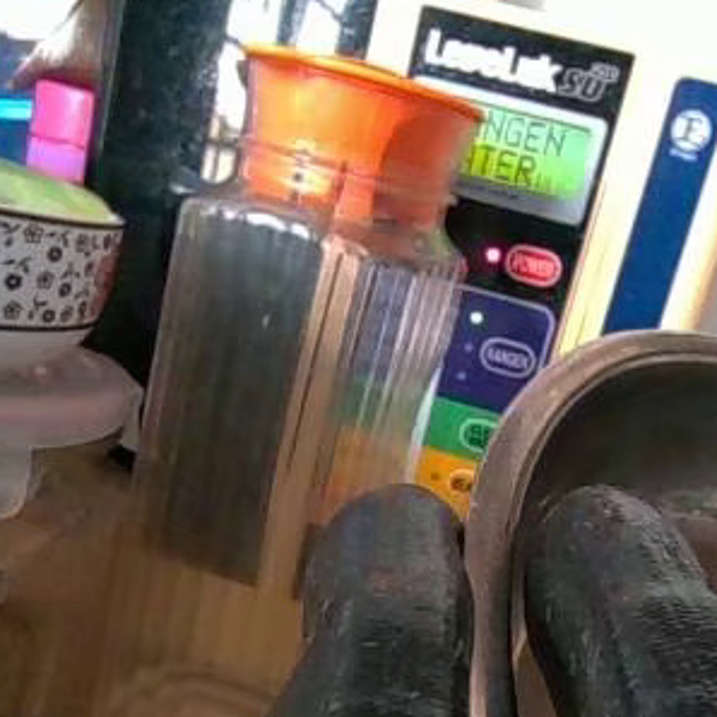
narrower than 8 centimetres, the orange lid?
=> Yes
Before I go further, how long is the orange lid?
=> Roughly 5.9 centimetres.
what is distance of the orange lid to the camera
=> The depth is 26.2 centimetres.
